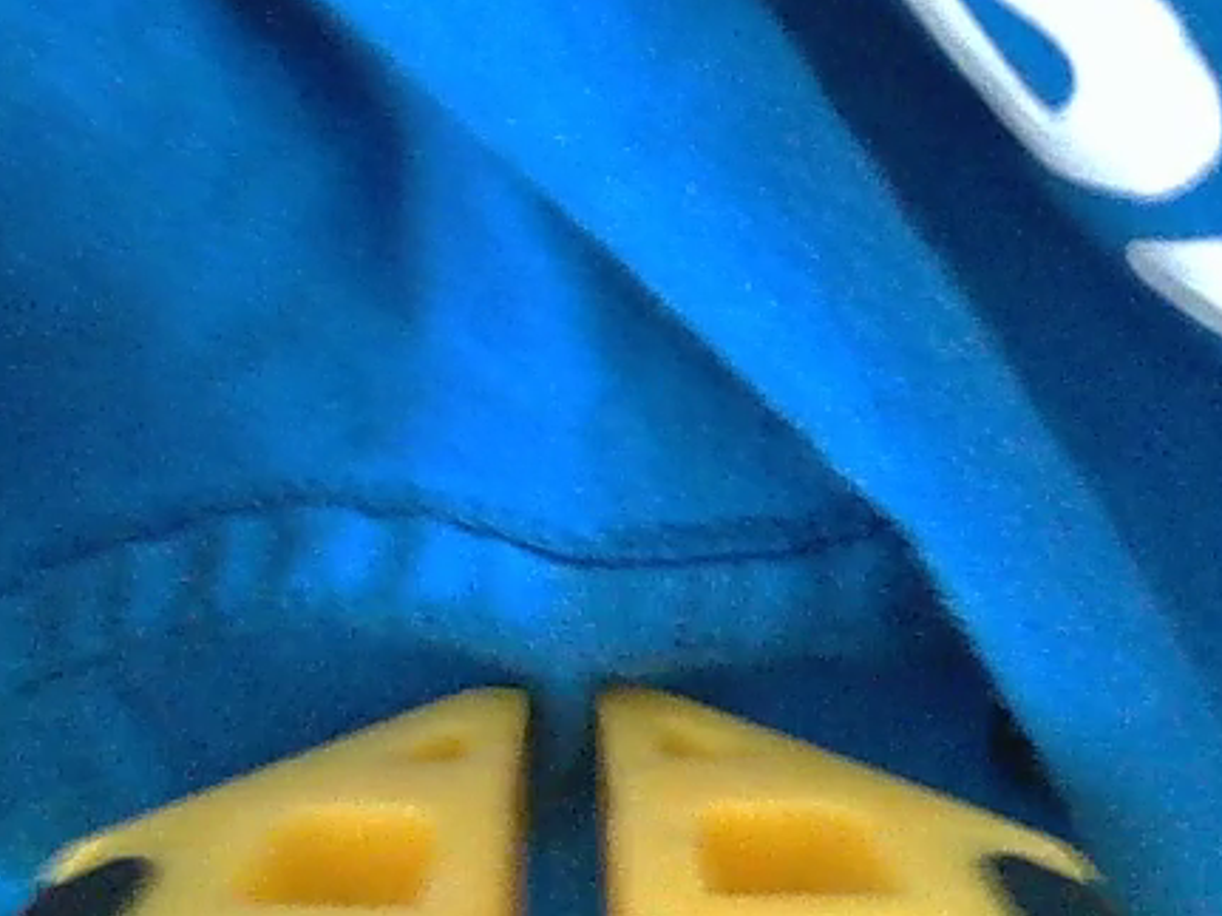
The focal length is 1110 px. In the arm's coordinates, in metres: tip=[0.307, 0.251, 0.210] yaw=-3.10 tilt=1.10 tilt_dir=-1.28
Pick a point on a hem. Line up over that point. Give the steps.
Hem: at (497, 554)
Where the gripper would land: (566, 739)
Error right in the image ≈ 0.001 m
Error up in the image ≈ 0.010 m
Image right, in the arm's axes = (cos(yaw), sin(yaw)) = (cos(-3.10), sin(-3.10)) = (-0.999, -0.042)
Image up, in the arm's axes = (-sin(yaw), cos(yaw)) = (0.042, -0.999)
Move = error right × image right + error up × image up = 0.001 × (-0.999, -0.042) + 0.010 × (0.042, -0.999) = (-0.001, -0.010) m
Target = tip + move = (0.307, 0.251) + (-0.001, -0.010) = (0.306, 0.241) m
Distance to move = √((-0.001)² + (-0.010)²) = 0.010 m
Lined up to begin with (within 0.02 m)? 0.010 < 0.02, so yes
